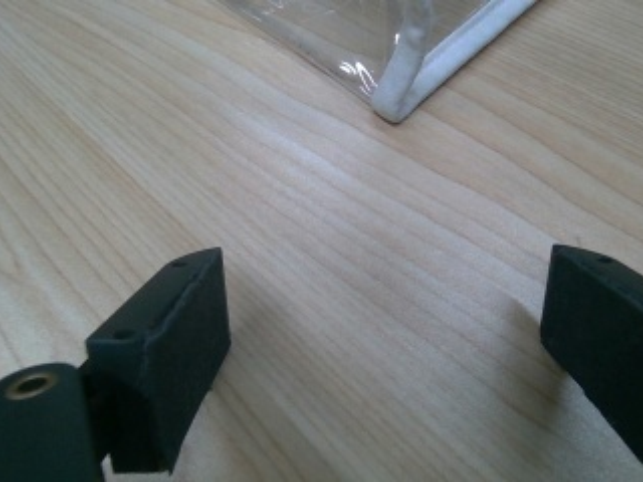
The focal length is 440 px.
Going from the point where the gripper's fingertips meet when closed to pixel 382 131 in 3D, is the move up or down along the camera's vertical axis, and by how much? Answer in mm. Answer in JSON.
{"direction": "up", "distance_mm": 42}

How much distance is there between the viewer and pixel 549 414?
0.09 meters

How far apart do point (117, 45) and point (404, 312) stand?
14.0 centimetres

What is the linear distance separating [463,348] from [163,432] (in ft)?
0.22

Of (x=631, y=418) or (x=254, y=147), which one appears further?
(x=254, y=147)

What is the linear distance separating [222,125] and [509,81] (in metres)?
0.10

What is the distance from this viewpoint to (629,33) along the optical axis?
15.2 cm

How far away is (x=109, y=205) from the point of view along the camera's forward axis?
0.13 metres

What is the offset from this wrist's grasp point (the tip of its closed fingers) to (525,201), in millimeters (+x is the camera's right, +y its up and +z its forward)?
(41, 20, 7)

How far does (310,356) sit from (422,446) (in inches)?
1.23

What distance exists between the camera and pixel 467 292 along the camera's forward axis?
107 millimetres

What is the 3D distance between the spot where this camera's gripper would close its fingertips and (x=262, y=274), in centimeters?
3.1

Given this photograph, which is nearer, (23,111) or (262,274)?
(262,274)

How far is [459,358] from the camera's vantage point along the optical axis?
99 millimetres

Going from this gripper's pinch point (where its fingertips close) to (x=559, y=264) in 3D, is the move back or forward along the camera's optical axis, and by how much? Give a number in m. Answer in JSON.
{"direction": "back", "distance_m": 0.030}

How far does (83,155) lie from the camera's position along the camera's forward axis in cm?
13.5

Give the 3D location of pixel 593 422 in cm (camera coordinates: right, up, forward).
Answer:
(5.9, -4.0, 9.0)

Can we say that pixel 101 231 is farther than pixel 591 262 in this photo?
Yes

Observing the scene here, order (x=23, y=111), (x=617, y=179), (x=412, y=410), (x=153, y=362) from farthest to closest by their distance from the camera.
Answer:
(x=23, y=111) > (x=617, y=179) > (x=412, y=410) > (x=153, y=362)

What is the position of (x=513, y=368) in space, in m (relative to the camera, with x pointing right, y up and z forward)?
(0.044, -0.029, 0.097)

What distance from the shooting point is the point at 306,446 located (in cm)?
9.2

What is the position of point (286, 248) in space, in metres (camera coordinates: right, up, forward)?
(-0.009, -0.002, 0.116)

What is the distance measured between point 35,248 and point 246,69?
0.09 meters

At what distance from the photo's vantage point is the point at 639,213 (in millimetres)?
115

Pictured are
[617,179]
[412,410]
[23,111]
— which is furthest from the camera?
[23,111]

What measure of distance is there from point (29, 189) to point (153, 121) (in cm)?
4.0

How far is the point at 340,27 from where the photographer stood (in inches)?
6.32
